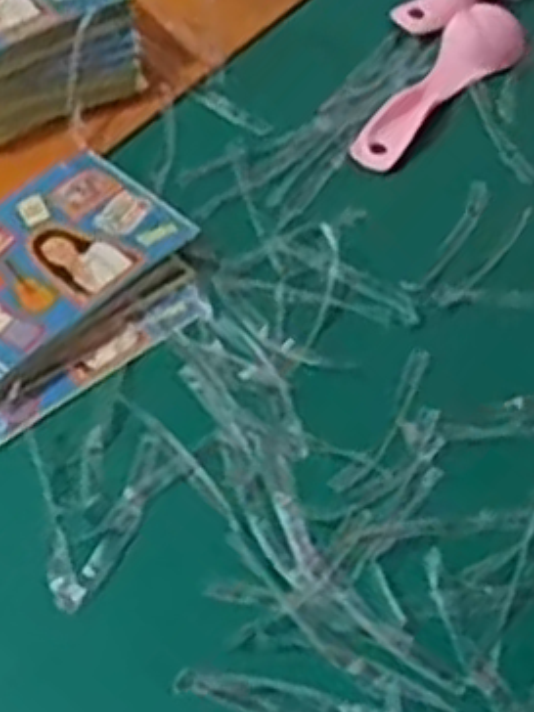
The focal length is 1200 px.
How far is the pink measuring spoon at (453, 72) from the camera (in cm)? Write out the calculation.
Edge pixels: (350, 157), (515, 16)
Real span across the view ≈ 9.5 cm
Span in pixels = √((515 - 350)² + (157 - 16)²) = 217 px
Distance from the camera = focal length × real span / span in pixels = 1200 × 9.5 / 217 = 52.5 cm
